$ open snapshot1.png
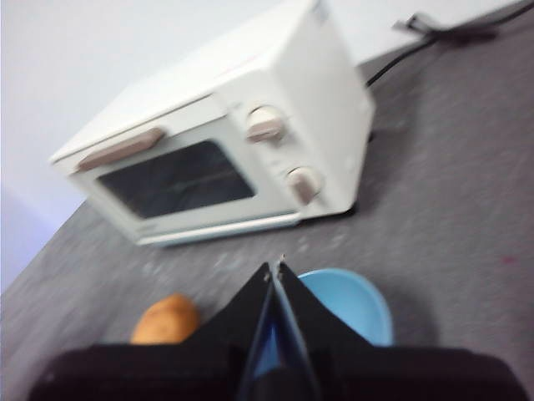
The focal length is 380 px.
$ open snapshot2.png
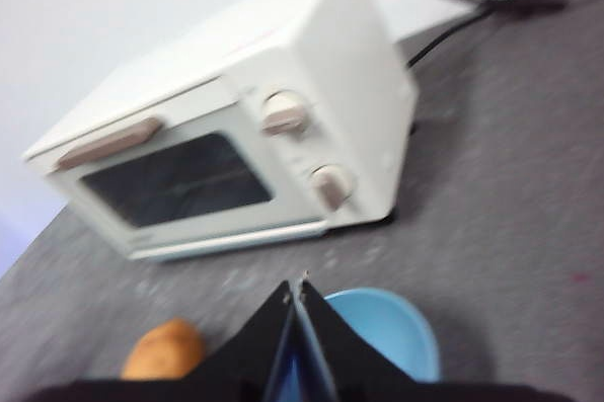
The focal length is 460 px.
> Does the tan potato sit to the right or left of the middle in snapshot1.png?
left
